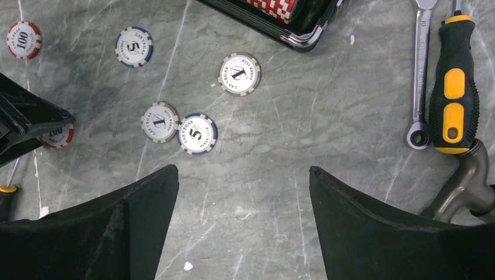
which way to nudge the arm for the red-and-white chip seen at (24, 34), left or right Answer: left
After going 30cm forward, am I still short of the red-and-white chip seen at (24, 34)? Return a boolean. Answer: false
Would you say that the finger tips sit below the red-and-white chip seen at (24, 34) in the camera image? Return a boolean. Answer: true
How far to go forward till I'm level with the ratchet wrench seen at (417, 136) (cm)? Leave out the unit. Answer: 5.5
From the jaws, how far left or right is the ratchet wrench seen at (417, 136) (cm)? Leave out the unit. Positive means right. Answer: +14.3
